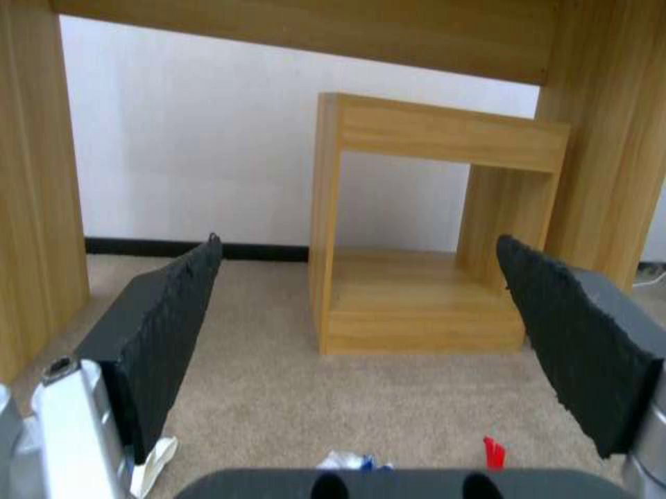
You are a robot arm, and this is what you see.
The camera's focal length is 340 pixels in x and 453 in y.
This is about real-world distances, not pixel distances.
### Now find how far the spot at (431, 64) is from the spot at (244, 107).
Close to 60.4cm.

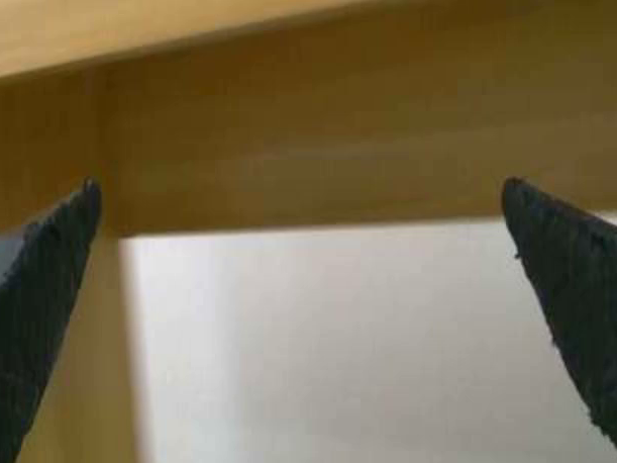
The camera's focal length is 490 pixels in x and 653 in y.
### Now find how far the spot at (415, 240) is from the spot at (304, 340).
Close to 24.0cm.

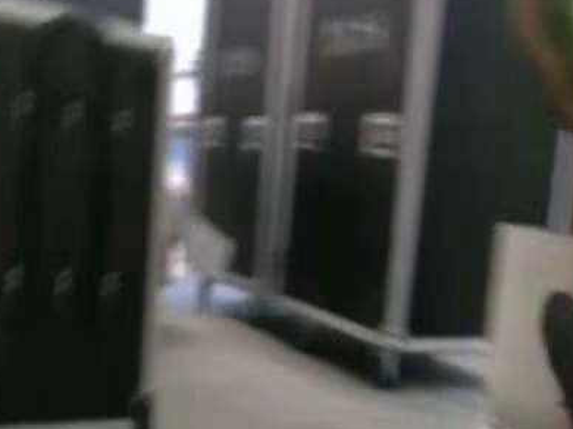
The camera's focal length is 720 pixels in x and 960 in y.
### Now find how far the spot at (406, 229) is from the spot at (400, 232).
Close to 2.4cm.

